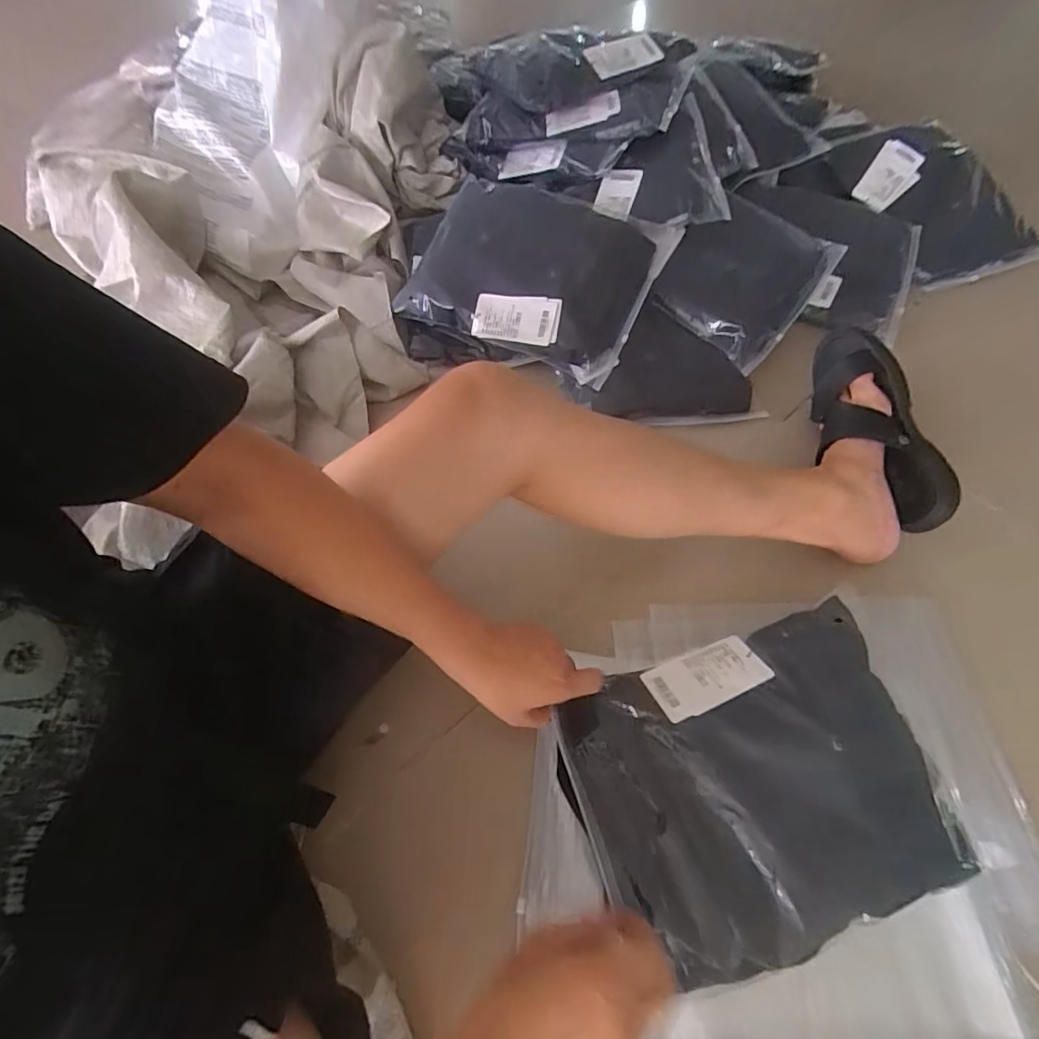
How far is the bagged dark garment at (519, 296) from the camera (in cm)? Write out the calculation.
Endpoints: (418, 259), (636, 320)
Physical size: about 35.3 cm
Apparent size = sqrt((636 - 418)^2 + (320 - 259)^2) = 226 px
Focal length: about 530 px
Distance from the camera = focal length * physical size / apparent size = 530 * 35.3 / 226 = 82.8 cm
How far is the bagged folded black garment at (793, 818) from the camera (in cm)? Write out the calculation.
Endpoints: (600, 880), (908, 723)
Physical size: about 32.9 cm
Apparent size = sqrt((908 - 600)^2 + (880 - 723)^2) = 346 px
Distance from the camera = focal length * physical size / apparent size = 530 * 32.9 / 346 = 50.4 cm
